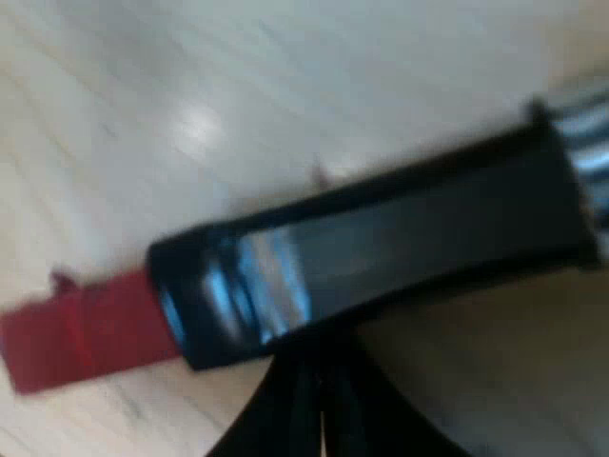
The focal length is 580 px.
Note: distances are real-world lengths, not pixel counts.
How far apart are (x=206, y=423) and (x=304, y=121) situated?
0.07m

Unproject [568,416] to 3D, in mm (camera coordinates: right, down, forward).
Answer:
(44, 31, 102)

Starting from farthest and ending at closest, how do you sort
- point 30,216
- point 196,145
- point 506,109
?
point 30,216 → point 196,145 → point 506,109

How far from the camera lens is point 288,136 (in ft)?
0.37

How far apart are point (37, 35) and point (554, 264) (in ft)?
0.39

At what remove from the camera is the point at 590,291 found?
0.10 m

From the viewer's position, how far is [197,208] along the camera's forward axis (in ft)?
0.41

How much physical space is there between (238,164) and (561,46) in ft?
0.20

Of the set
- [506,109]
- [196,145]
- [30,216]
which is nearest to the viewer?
[506,109]

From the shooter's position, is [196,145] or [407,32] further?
[196,145]

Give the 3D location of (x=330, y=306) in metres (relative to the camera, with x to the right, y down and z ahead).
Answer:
(0.003, 0.011, 0.094)

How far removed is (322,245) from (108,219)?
0.210 feet

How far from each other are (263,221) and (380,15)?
4.0cm

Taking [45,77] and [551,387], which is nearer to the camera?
[551,387]

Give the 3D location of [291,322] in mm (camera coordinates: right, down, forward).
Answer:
(-4, 14, 97)

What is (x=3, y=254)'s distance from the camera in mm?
153

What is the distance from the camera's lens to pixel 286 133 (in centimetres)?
11.2

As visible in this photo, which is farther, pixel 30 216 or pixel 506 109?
pixel 30 216

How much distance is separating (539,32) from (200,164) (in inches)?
2.68

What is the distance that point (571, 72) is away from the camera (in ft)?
0.29

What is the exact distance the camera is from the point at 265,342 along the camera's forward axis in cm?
9.8

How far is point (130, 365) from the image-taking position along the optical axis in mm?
110

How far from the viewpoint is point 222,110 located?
0.383ft
